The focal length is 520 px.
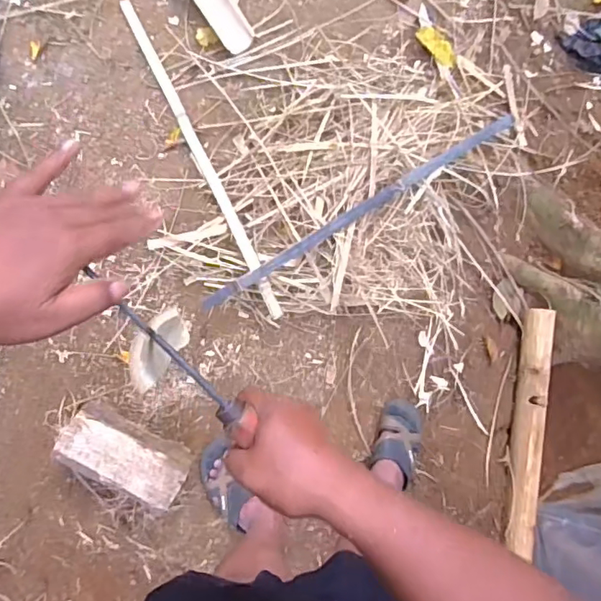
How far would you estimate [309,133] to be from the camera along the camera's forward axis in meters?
1.271

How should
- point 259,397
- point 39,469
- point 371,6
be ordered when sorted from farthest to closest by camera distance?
point 371,6 → point 39,469 → point 259,397

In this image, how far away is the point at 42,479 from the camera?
1180mm

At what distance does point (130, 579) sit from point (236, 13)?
138.5 cm

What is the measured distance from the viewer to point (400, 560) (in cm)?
35.8

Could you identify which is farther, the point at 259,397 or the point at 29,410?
the point at 29,410

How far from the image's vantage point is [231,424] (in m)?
0.422

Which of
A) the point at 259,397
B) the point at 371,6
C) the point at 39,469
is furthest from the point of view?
the point at 371,6

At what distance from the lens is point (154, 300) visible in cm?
124.6

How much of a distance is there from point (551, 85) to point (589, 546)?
4.005 ft

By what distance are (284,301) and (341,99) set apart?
20.28 inches

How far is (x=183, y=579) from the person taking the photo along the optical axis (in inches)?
27.35

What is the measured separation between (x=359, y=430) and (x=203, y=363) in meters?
0.406

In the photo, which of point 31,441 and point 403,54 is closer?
point 31,441

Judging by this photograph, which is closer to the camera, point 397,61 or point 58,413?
point 58,413

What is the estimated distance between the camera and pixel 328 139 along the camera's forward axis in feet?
4.119

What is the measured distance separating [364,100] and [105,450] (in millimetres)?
983

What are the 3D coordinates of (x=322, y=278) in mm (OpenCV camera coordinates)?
(50, -56, 1247)

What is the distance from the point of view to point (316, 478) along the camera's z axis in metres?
0.387

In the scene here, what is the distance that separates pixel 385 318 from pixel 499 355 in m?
0.310

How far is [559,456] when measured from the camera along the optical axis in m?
1.494

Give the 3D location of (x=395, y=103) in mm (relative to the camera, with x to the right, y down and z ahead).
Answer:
(235, -494, 1289)

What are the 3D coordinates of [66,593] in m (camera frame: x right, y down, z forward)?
(-0.514, 0.637, 1.157)
